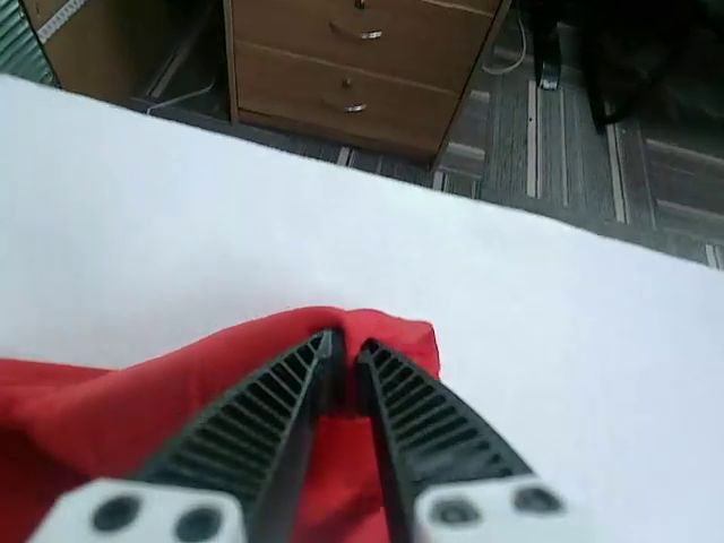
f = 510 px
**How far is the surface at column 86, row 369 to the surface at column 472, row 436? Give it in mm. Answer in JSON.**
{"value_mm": 159}

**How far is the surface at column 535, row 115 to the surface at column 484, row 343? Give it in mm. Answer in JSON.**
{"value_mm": 1424}

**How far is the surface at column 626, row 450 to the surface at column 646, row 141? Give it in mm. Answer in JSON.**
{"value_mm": 1545}

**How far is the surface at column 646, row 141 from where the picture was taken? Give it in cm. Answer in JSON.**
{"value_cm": 151.2}

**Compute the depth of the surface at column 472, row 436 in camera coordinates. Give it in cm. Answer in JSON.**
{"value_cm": 9.2}

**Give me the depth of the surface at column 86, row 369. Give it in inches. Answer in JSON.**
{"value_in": 7.5}

